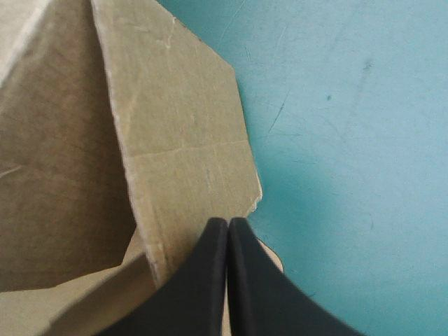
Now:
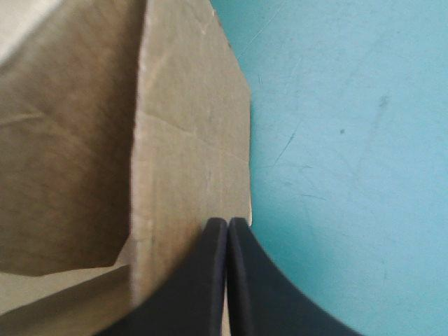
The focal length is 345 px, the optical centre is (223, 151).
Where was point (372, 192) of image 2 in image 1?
[359, 153]
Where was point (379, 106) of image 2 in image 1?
[364, 69]
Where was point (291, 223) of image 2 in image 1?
[286, 187]
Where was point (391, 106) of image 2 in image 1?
[375, 68]
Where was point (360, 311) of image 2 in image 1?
[351, 257]
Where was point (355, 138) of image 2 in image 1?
[342, 103]
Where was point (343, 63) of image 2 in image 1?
[327, 28]
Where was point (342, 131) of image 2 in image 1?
[329, 97]
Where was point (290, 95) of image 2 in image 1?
[278, 66]
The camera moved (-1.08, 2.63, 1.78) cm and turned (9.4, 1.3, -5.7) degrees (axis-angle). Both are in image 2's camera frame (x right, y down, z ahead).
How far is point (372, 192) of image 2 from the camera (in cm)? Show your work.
Match in image 1: (359, 153)
Lens distortion: small
Without the rotation = (359, 153) rotated by (-9.4, -1.3, 5.7) degrees = (349, 223)
Shift in y = 223 - 192 = 31 px
Pixels from centre = 223 - 151 = 72 px
Depth = (focal length · move down - pixels from centre · move ahead) / shift = (345 · 2.63 - 72 · 1.78) / 31 = (907.35 - 128.16) / 31 = 779.19 / 31 = 25.1 cm
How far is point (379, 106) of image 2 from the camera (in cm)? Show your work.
Match in image 1: (364, 69)
Lens distortion: small
Without the rotation = (364, 69) rotated by (-9.4, -1.3, 5.7) degrees = (356, 141)
Shift in y = 141 - 106 = 35 px
Pixels from centre = 141 - 151 = -10 px
Depth = (focal length · move down - pixels from centre · move ahead) / shift = (345 · 2.63 - (-10) · 1.78) / 35 = (907.35 - (-17.8)) / 35 = 925.15 / 35 = 26.4 cm
